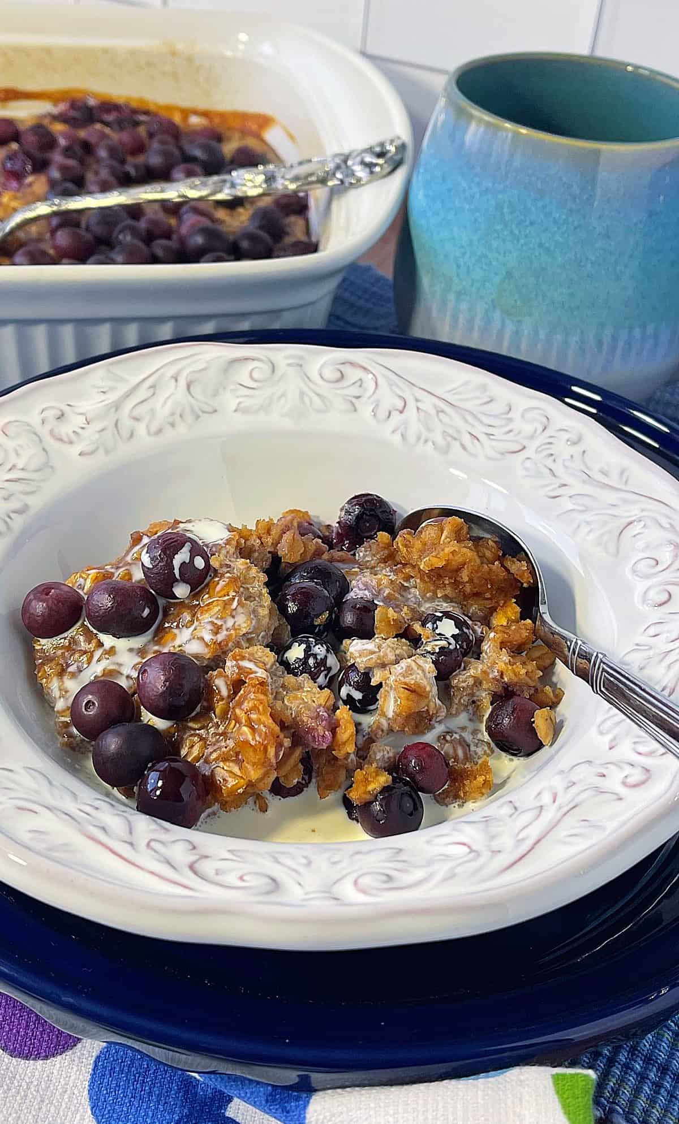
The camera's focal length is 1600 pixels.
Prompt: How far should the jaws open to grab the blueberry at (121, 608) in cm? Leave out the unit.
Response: 1.6

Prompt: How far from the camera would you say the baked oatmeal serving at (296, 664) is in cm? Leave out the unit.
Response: 34.7

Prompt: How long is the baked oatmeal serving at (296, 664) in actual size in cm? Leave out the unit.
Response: 11.1

